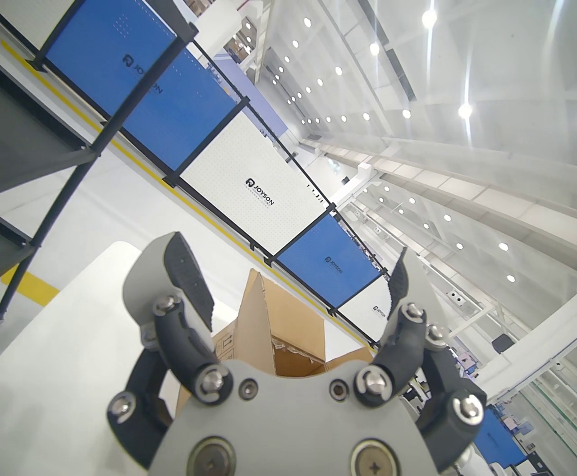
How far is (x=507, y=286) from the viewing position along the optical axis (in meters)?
5.563

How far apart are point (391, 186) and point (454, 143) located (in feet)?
7.056

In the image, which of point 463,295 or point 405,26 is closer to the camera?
point 405,26

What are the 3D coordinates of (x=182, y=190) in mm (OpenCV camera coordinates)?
(-1225, -525, 2334)

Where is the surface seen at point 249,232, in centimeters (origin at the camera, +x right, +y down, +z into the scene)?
(-54.5, -6.5, 261.8)

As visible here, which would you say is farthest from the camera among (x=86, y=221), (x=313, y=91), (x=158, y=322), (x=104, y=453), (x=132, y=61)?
(x=313, y=91)

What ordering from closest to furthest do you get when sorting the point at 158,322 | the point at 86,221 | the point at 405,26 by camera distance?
the point at 158,322
the point at 86,221
the point at 405,26

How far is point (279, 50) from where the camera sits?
22.184ft

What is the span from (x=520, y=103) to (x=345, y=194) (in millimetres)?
4603

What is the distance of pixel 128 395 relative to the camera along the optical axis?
6.4 centimetres

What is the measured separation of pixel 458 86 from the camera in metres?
4.196

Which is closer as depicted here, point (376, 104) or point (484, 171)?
point (484, 171)

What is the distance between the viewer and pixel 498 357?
4.457m

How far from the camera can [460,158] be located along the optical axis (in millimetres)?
5175

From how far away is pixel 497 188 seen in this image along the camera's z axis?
15.741 feet

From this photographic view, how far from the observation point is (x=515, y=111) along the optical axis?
3.580 metres

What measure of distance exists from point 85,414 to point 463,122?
262.28 inches

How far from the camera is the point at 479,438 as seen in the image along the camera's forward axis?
4.185 m

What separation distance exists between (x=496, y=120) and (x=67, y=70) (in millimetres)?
6537

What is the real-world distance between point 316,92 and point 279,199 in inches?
265.99

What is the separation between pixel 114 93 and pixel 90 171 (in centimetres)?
87.9

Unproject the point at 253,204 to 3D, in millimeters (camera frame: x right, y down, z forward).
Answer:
(-462, -386, 2465)

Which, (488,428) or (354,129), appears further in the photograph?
(354,129)
